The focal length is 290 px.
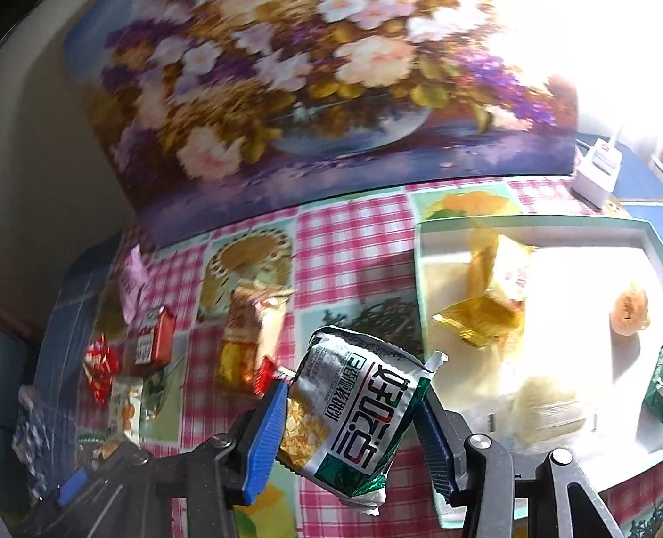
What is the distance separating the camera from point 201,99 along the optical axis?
25.4cm

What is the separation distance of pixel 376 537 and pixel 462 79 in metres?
0.41

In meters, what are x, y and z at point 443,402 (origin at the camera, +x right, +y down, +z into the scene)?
(0.078, 0.092, 0.176)

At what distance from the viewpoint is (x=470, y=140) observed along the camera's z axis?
26.9cm

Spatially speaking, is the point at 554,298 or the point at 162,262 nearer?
the point at 554,298

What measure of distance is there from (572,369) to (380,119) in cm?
28.8

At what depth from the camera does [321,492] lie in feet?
0.53

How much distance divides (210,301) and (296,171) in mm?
170

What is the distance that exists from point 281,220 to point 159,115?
0.668 ft

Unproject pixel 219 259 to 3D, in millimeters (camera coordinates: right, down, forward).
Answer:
(-131, -14, 325)

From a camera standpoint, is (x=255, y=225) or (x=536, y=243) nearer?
(x=536, y=243)

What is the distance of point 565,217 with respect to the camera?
0.20 m

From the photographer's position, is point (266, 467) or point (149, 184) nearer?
point (266, 467)

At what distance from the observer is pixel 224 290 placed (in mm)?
296

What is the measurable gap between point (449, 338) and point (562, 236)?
6.43 inches

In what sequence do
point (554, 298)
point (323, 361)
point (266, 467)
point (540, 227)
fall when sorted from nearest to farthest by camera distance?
point (266, 467), point (323, 361), point (554, 298), point (540, 227)

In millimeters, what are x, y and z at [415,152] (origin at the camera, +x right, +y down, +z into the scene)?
(88, -129, 287)

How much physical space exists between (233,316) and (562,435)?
0.26m

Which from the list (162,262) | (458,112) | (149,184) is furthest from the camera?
(162,262)

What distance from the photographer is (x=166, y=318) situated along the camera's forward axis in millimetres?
276

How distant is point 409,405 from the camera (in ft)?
0.29

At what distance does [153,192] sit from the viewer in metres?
0.33

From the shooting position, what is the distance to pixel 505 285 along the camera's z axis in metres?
0.17
